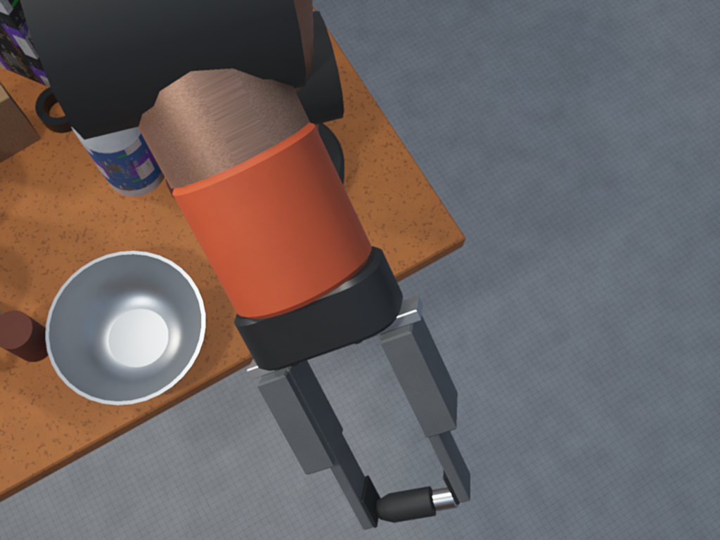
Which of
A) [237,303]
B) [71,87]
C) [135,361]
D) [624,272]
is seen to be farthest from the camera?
[624,272]

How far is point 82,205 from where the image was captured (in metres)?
0.855

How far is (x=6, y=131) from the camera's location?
32.79 inches

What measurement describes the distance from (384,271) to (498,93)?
167.9 cm

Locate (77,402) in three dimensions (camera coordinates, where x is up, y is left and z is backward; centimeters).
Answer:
(-13.0, 27.7, -79.0)

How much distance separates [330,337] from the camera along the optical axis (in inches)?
14.68

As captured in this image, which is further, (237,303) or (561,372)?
(561,372)

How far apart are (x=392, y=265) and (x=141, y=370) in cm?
27.5

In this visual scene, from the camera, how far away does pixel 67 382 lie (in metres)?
0.743

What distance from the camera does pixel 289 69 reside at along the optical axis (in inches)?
13.31

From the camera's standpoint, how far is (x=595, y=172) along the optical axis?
190.5cm

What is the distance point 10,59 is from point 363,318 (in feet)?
2.223

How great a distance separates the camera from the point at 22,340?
2.454 ft

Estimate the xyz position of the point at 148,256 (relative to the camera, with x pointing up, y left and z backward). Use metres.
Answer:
(0.013, 0.207, -0.784)

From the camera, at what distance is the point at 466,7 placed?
2.046 meters

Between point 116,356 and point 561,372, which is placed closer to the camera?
point 116,356

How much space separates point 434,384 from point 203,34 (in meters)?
0.189

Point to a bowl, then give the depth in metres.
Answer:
(125, 328), 0.810 metres
